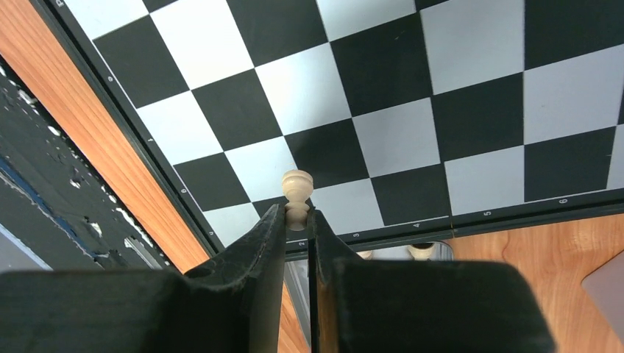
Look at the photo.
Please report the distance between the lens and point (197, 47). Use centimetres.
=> From the lens, point (197, 47) is about 14.1 centimetres away.
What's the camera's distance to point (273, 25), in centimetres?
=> Along the camera's viewing axis, point (273, 25) is 13.2 centimetres out.
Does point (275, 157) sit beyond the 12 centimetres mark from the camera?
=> Yes
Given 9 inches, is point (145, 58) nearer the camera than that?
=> Yes
